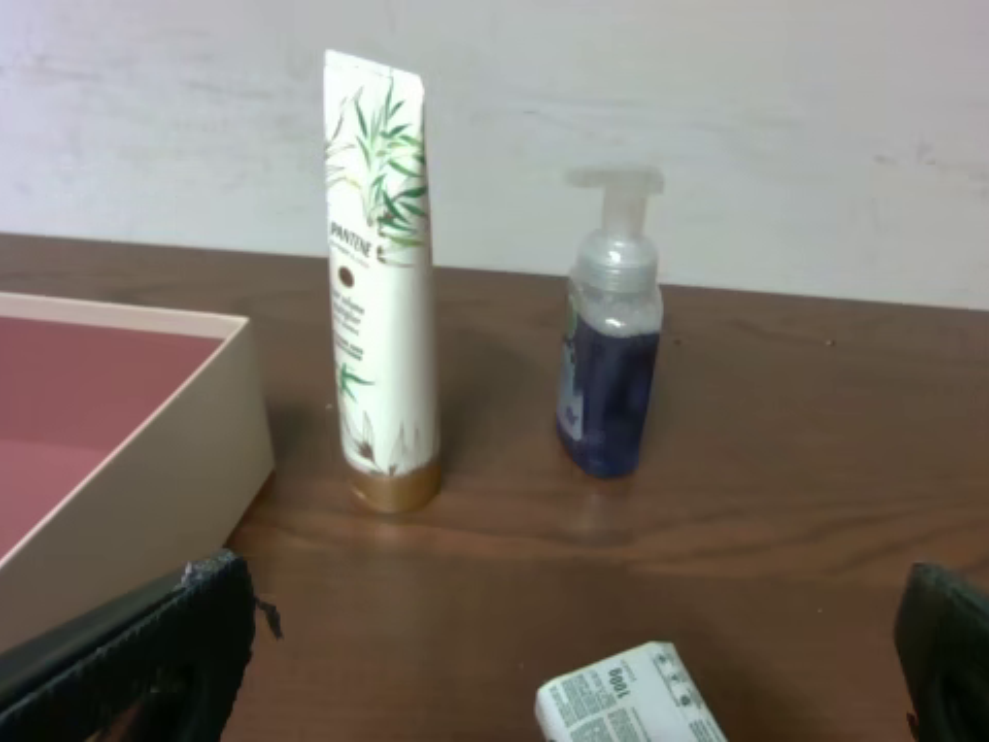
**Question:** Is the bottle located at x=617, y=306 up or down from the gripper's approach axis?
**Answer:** Down.

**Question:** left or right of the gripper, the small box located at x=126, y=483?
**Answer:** Left.

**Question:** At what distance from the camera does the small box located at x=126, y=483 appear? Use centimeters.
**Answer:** ~23.3 cm.

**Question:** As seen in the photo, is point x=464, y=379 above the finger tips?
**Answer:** Yes.

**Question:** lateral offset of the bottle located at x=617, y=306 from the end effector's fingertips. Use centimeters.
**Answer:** Right 2.4 cm.

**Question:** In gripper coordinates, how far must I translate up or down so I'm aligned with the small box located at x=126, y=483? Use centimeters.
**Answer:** Down 6.3 cm.

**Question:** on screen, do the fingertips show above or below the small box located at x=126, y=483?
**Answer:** Below.

